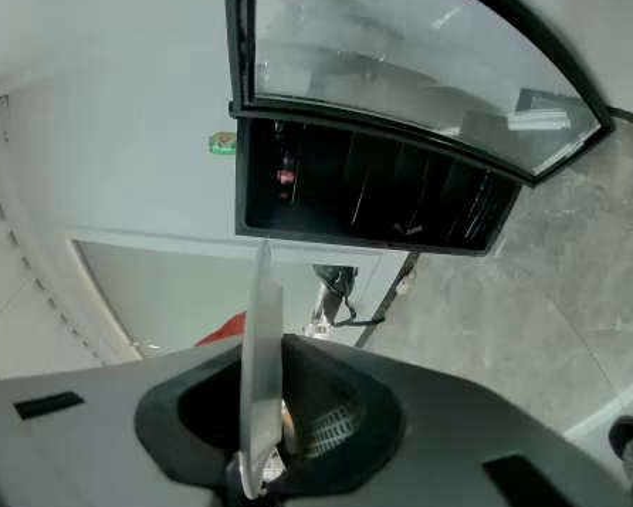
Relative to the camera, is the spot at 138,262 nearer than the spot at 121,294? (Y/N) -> Y
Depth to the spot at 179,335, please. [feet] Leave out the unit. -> 6.4
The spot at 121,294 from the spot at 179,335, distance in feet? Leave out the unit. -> 2.5
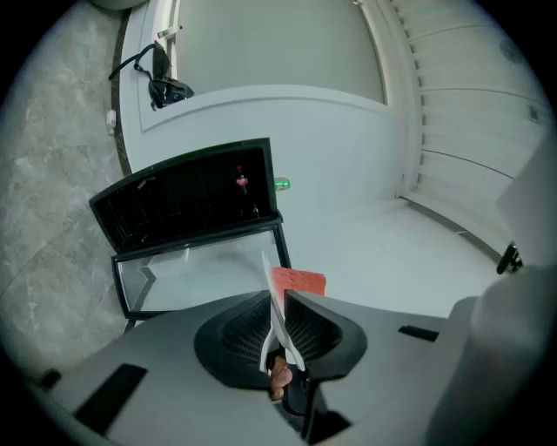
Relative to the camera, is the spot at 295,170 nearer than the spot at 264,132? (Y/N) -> N
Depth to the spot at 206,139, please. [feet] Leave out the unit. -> 2.4
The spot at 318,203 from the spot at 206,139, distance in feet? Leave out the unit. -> 3.3
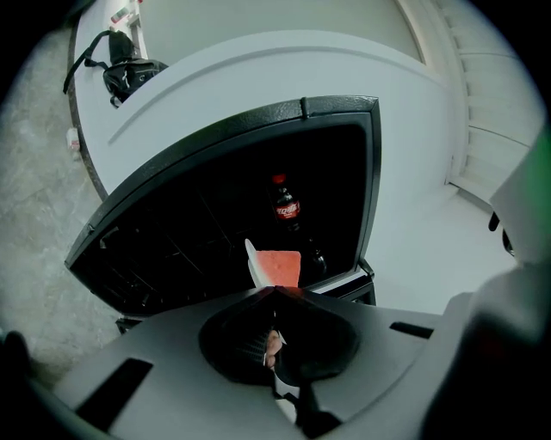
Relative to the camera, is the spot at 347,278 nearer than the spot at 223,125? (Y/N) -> N
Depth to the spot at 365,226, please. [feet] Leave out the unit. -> 0.7
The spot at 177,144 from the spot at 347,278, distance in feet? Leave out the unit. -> 1.4
